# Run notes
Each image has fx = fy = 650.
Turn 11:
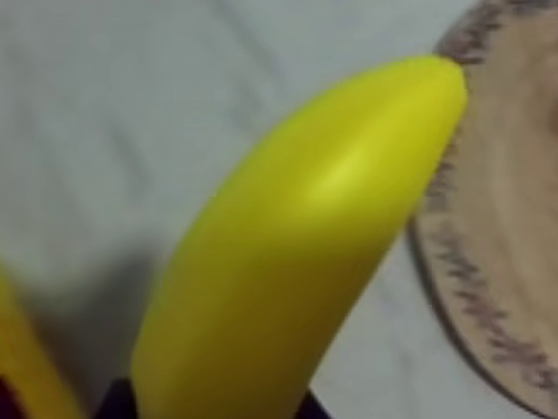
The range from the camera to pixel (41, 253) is four hundred forty-one millimetres.
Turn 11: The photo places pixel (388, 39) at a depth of four hundred twenty-seven millimetres.
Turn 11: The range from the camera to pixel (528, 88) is four hundred eleven millimetres.
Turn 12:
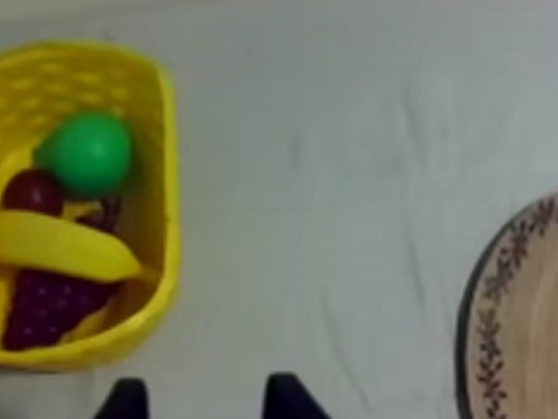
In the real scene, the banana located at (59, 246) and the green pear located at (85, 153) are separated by seventy-nine millimetres, point to point.
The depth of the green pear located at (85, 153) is four hundred seventy-three millimetres.
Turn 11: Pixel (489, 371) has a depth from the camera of four hundred one millimetres.
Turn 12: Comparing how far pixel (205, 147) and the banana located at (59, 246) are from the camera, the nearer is the banana located at (59, 246).
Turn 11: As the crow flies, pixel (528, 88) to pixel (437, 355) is one hundred eighty-six millimetres.
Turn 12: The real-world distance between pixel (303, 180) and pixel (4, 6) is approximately three hundred sixty millimetres.
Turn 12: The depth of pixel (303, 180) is five hundred forty-eight millimetres.
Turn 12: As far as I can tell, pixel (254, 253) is five hundred twenty-one millimetres from the camera.
